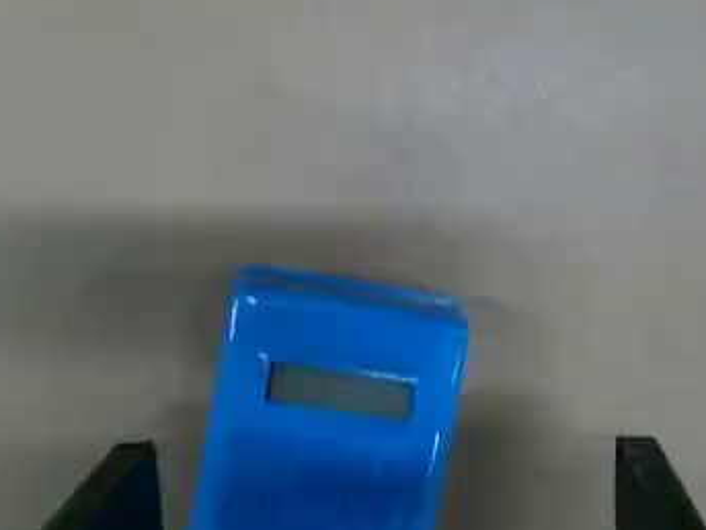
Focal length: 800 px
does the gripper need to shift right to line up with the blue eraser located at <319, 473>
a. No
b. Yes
a
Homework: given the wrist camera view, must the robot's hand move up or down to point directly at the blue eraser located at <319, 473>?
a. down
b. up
a
